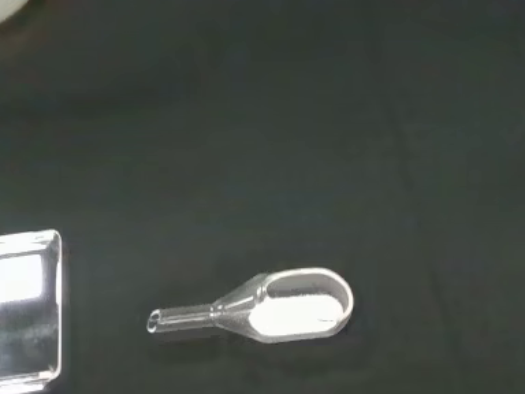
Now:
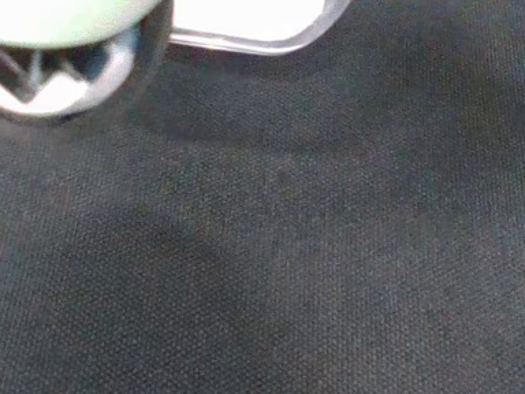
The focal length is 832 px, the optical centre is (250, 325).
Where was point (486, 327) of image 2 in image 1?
out of view
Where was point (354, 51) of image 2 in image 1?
[364, 315]
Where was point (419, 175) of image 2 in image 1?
[398, 362]
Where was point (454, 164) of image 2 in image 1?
[409, 355]
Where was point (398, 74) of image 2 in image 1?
[382, 321]
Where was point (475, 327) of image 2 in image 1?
out of view
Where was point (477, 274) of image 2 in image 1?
out of view
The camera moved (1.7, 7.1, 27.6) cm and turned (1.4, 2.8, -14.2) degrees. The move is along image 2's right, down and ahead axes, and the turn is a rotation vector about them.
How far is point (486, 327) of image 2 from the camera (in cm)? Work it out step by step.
Match in image 1: out of view, so can't triangulate
Estimated depth ≈ 13.0 cm
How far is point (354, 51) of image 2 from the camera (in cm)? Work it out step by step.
Match in image 1: (364, 315)
Lens distortion: small
Corrected for the turn = (364, 315) rotated by (-1.4, -2.8, 14.2) degrees = (320, 358)
Parallax in y = 358 − 51 = 307 px
Pixels from centre = 358 − 325 = 33 px
Depth = (focal length × move down − pixels from centre × move ahead) / parallax = (832 × 7.1 − 33 × 27.6) / 307 = (5907.2 − 910.8) / 307 = 4996.4 / 307 = 16.3 cm
